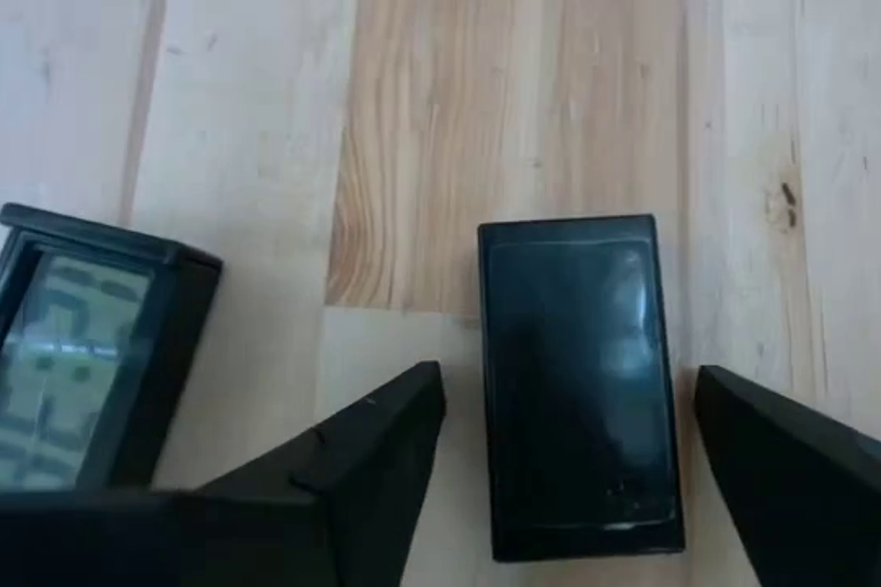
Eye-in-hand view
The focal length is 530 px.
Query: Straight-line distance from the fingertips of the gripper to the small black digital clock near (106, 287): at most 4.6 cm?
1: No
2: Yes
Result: 1: No
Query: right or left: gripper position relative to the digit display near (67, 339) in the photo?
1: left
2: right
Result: 2: right
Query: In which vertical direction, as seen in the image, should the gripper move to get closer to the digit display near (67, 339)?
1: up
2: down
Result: 1: up
